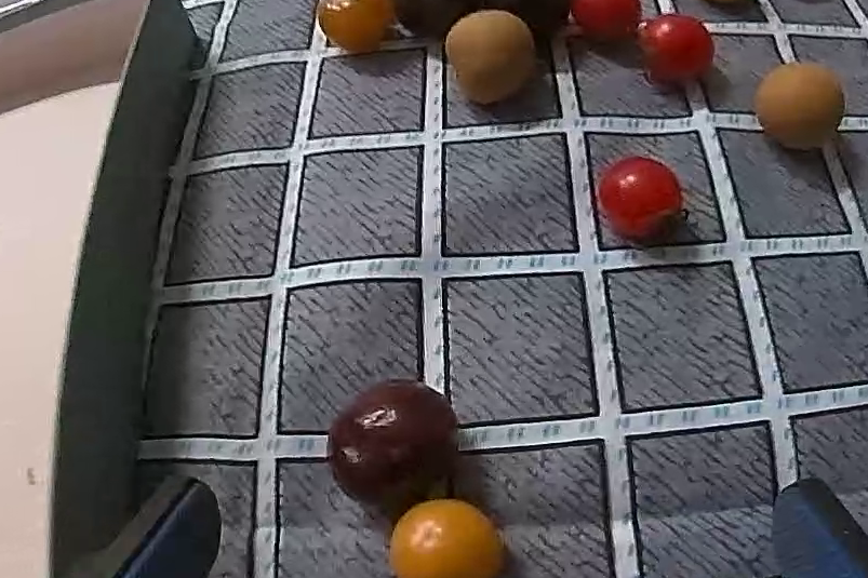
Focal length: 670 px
Is the dark plum sitting left or right of the red tomato @ (639, 198) in the photo?
a) right
b) left
b
Given the dark plum, is the dark-rimmed tray @ (131, 158) left or right of it in the image?
a) left
b) right
a
is the red tomato @ (639, 198) down or up from the yellow tomato @ (446, 552) in the photo? pick one
a) up
b) down
a
In this photo, with respect to the dark-rimmed tray @ (131, 158), does the yellow tomato @ (446, 552) appear left or right?
a) left
b) right
b
The yellow tomato @ (446, 552) remains still. In the picture, must the dark-rimmed tray @ (131, 158) travel down or up to get to it?
a) down
b) up
a
Does the red tomato @ (639, 198) measure over 1cm across?
a) No
b) Yes
b
